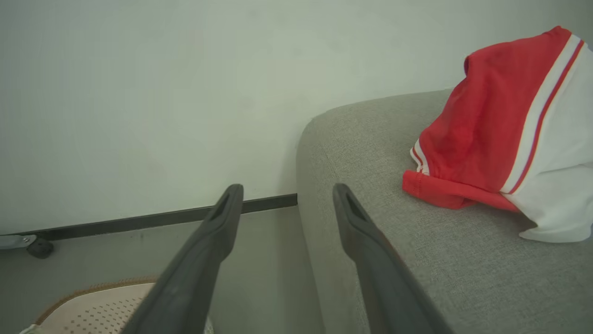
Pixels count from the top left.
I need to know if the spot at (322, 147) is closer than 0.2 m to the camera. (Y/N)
N.

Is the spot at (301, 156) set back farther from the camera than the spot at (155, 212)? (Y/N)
N.

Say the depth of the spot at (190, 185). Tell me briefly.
0.614 m or so.

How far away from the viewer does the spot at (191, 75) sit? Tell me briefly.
The spot at (191, 75) sits about 0.448 m away.

